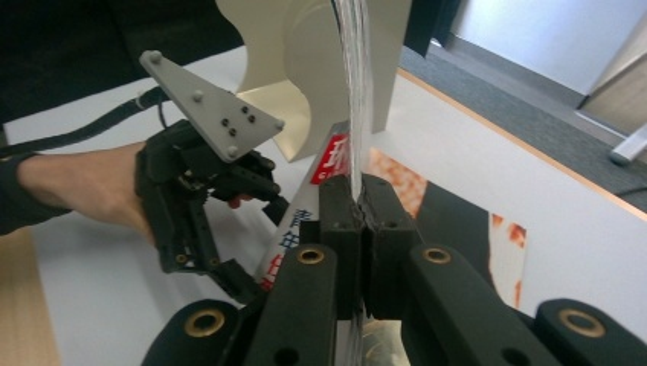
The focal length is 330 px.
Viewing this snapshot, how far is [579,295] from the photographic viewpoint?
292 mm

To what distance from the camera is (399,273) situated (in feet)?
0.256

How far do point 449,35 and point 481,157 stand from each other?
179.2cm

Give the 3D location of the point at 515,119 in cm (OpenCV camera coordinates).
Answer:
(88.2, -28.9, 151.5)

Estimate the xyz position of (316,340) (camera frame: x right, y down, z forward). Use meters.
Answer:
(-0.001, 0.023, 0.049)

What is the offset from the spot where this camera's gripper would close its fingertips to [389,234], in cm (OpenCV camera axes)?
(0.7, 0.6, -3.5)

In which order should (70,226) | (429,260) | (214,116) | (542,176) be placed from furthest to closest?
(542,176)
(70,226)
(214,116)
(429,260)

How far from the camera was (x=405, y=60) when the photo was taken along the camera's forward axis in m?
1.853

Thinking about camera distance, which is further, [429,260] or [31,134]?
[31,134]

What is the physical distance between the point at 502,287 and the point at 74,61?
3.906ft

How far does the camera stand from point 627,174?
129.9 cm

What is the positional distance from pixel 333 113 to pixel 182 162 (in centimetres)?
19.0

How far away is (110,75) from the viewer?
1041 mm

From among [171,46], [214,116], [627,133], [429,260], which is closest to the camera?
[429,260]

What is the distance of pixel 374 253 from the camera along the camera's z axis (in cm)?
7.9

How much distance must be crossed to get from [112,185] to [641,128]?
6.420ft

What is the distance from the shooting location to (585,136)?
144.6 cm

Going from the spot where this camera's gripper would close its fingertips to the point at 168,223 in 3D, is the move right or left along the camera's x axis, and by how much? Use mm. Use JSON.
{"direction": "left", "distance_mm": 106}

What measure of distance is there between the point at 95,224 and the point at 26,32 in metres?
0.864

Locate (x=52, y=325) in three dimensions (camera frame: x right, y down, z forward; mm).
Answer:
(-219, 116, 267)

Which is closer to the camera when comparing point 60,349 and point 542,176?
point 60,349

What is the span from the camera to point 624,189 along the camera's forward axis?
1249 millimetres

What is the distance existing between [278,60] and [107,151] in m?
0.297

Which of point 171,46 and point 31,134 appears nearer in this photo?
point 31,134

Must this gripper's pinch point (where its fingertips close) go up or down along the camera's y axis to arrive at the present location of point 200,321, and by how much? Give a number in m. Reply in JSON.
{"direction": "down", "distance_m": 0.017}

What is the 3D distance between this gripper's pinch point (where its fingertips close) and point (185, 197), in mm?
151

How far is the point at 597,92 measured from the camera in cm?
160.3
